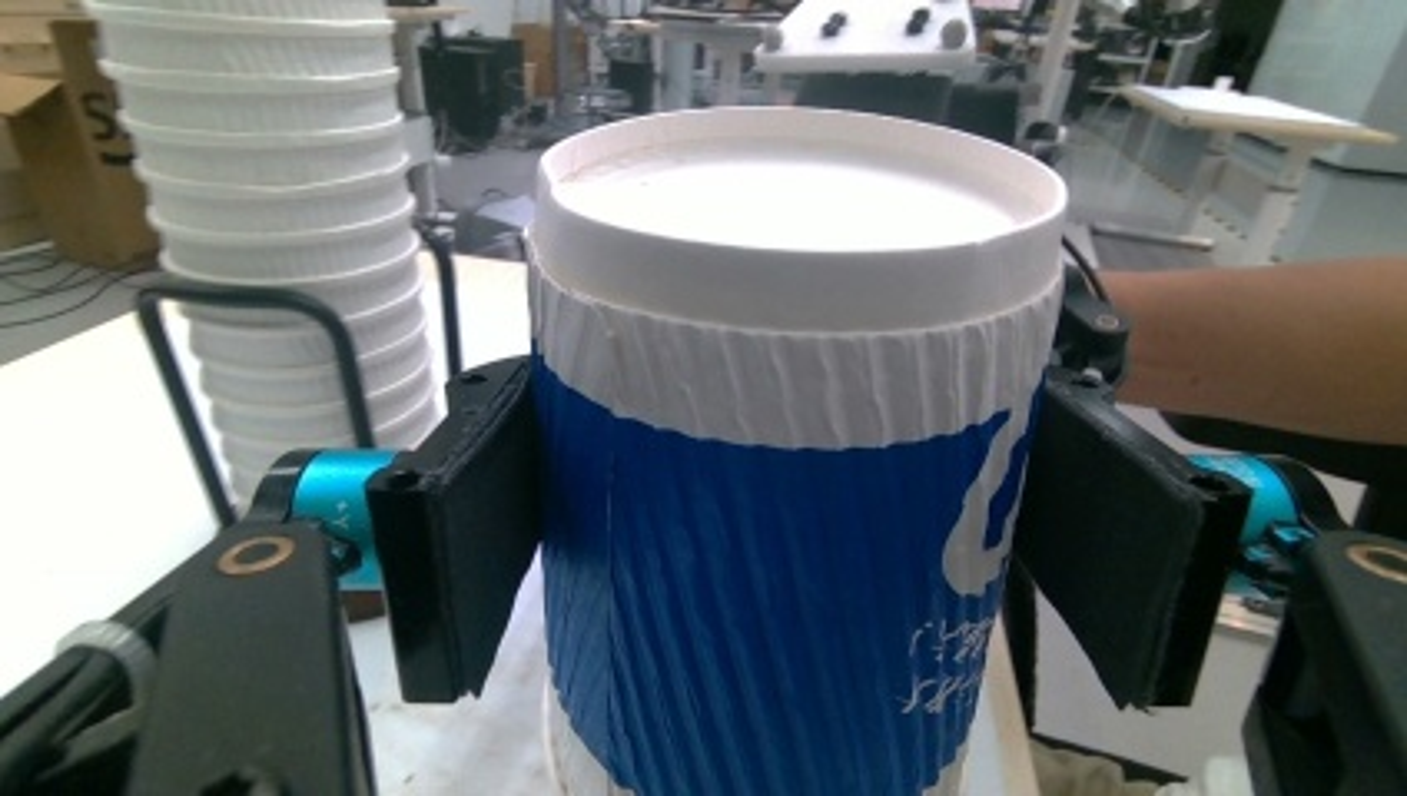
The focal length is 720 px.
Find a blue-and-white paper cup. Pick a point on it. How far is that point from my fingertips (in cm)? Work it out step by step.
Where the fingertips would meet: at (770, 437), depth: about 11.2 cm
Blue-and-white paper cup: at (798, 482), depth: about 6.8 cm
Forward = object depth - fingertip depth = 6.8 - 11.2 = -4.4 cm
Right of the fingertips: about -0.2 cm
Down from the fingertips: about 0.2 cm
Total distance = sqrt(forward^2 + right^2 + down^2) = sqrt((-4.4)^2 + (-0.2)^2 + 0.2^2) = 4.4 cm
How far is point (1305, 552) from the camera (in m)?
0.065
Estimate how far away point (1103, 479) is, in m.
0.080
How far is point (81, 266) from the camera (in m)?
2.053
